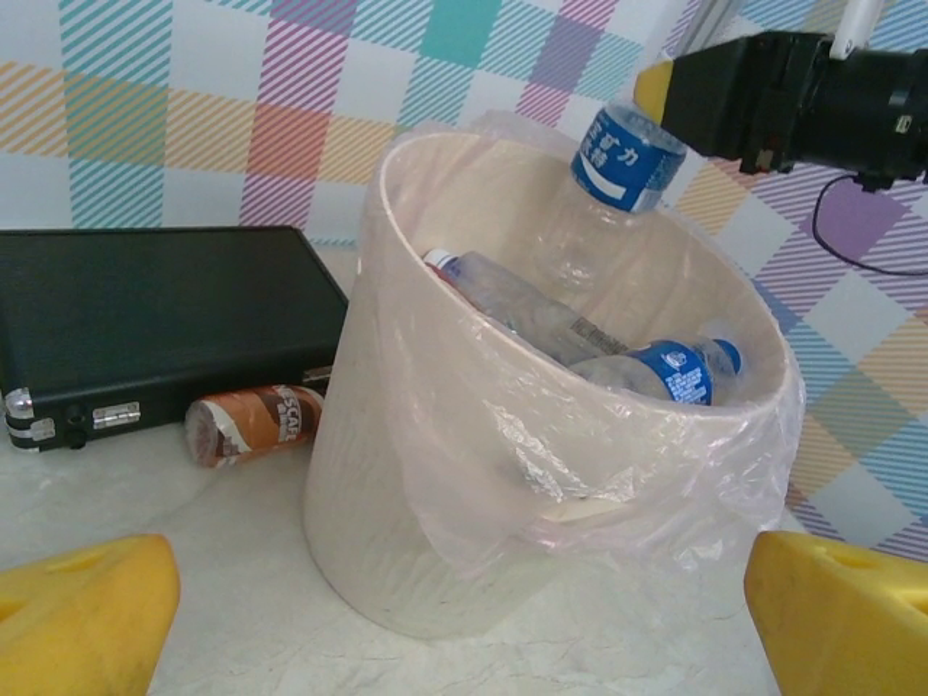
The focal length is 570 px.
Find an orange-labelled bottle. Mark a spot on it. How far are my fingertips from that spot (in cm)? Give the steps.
Where the fingertips would meet: at (460, 565), depth ≈ 9.3 cm
Orange-labelled bottle: at (258, 421), depth ≈ 44.1 cm
Ahead = object depth − fingertip depth = 44.1 − 9.3 = 34.8 cm
Right of the fingertips ≈ -15.4 cm
Down from the fingertips ≈ 2.0 cm
Straight-line distance = √(ahead² + right² + down²) = √(34.8² + (-15.4)² + 2.0²) = 38.1 cm
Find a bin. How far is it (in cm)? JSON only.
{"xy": [437, 480], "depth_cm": 26.9}
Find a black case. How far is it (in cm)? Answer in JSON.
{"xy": [147, 311], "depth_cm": 47.7}
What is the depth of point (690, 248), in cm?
42.0
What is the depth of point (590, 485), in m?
0.241
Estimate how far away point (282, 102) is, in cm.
63.1
